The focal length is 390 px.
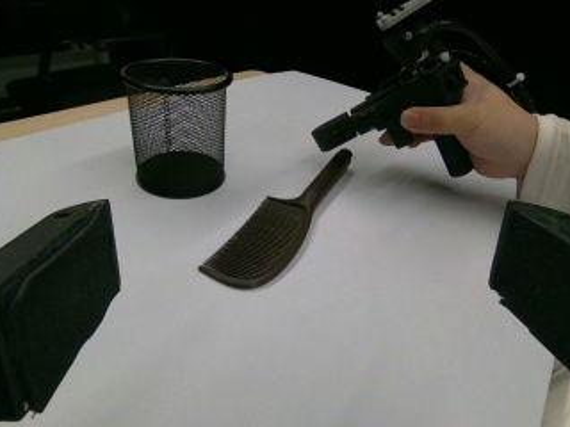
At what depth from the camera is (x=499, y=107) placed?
326 millimetres

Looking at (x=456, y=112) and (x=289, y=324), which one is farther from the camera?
(x=456, y=112)

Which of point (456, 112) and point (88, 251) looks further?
point (456, 112)

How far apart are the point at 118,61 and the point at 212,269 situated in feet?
4.834

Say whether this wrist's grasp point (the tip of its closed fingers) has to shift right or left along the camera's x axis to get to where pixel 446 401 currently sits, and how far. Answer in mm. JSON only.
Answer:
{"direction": "right", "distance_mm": 79}

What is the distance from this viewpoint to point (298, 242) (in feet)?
0.984

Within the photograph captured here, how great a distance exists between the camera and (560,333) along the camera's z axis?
7.9 centimetres

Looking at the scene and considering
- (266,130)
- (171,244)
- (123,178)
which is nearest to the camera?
(171,244)

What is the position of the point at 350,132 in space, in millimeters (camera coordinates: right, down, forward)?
(62, -78, 371)

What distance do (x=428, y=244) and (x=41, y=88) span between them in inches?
40.84

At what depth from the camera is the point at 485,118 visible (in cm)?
32.5

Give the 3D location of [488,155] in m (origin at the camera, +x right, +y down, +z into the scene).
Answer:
(0.179, -0.051, 0.341)

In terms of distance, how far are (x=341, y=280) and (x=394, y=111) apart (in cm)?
16.4

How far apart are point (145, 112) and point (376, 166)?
0.827 feet

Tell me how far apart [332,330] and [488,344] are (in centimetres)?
10.0

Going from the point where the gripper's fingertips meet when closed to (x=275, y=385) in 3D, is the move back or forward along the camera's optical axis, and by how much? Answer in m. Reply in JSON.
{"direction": "forward", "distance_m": 0.095}

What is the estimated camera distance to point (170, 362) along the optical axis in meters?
0.210

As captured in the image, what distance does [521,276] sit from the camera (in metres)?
0.087

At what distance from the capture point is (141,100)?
29.4 centimetres

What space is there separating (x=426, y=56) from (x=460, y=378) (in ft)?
0.808

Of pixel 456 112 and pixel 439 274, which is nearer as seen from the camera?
pixel 439 274

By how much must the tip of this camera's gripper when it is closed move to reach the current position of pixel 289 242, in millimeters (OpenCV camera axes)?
(-5, 21, 185)

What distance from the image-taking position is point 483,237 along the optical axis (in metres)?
0.343

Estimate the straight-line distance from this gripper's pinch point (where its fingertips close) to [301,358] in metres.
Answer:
0.137

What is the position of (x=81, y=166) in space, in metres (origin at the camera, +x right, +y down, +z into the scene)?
(-0.197, -0.046, 0.370)

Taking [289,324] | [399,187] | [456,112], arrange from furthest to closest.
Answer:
[399,187] > [456,112] > [289,324]

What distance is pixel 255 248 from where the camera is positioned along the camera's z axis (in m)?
0.291
